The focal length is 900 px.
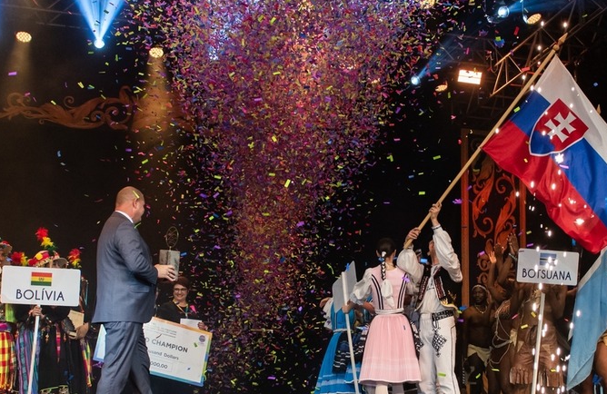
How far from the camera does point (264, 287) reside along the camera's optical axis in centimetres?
1122

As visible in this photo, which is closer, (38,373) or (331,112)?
(38,373)

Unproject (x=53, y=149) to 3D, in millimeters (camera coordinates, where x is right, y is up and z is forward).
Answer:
(-3178, 605, 11350)

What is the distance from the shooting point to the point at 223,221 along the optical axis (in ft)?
37.0

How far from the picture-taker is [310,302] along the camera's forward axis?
11.3 metres

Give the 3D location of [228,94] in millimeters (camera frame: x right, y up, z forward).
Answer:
(-932, 1270, 11121)

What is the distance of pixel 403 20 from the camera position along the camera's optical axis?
11.0 metres

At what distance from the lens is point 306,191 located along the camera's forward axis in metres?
11.3

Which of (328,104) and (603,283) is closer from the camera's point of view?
(603,283)

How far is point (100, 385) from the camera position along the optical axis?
617 cm

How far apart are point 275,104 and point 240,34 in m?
1.01

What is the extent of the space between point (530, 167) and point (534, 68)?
15.1 ft

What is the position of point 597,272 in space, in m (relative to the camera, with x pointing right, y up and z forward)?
(2.63, -0.68, 8.11)

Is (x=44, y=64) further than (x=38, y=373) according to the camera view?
Yes

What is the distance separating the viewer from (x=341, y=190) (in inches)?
461

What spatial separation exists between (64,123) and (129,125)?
0.81 m

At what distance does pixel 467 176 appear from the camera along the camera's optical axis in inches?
498

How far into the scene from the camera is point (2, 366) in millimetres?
7646

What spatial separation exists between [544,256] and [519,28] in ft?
16.7

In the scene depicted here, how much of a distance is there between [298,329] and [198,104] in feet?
10.1

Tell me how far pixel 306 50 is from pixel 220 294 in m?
3.18
